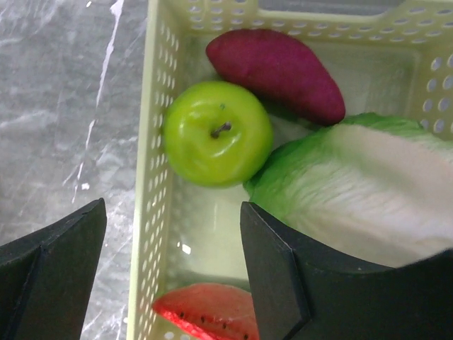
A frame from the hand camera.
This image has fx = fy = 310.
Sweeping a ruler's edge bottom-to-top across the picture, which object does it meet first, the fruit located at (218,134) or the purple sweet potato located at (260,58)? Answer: the fruit
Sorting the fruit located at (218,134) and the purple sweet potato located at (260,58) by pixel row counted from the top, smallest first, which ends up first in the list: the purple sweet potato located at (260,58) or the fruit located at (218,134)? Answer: the purple sweet potato
